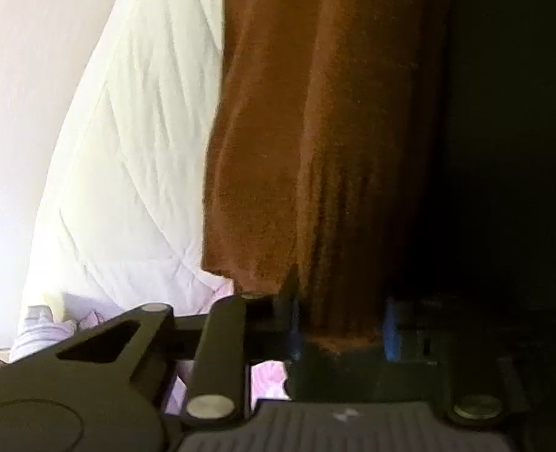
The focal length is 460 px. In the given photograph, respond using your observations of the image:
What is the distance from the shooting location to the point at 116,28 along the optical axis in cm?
45.8

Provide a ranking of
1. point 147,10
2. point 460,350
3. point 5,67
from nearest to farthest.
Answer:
point 460,350
point 147,10
point 5,67

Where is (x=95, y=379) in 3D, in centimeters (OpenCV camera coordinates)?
(-3.1, 2.6, 7.0)

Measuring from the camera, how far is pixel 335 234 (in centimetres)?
11.4

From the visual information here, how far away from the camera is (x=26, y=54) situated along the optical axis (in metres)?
0.558

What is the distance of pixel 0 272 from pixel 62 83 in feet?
1.577

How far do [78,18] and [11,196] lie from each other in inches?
14.02

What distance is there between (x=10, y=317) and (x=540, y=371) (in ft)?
3.777

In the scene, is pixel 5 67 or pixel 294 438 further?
pixel 5 67

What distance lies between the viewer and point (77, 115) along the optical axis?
0.539 meters

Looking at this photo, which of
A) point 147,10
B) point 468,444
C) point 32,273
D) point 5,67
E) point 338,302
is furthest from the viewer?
point 32,273

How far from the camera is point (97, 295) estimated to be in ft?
2.153

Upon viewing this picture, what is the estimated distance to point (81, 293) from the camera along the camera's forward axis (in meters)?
0.658

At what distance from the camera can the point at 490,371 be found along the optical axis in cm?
6.9

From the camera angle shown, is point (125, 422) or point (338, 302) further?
point (338, 302)

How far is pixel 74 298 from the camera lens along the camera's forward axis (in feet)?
2.187

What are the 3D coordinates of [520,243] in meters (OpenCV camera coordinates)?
(0.073, 0.007, 0.124)

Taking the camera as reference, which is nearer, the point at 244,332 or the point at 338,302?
the point at 244,332

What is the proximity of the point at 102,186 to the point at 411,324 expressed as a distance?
52.4cm

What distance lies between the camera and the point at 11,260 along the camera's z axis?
32.71 inches

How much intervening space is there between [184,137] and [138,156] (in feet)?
0.218

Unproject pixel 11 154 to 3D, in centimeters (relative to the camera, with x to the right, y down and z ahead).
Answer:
(-45.5, -10.2, 66.6)

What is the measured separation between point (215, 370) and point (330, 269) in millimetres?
48
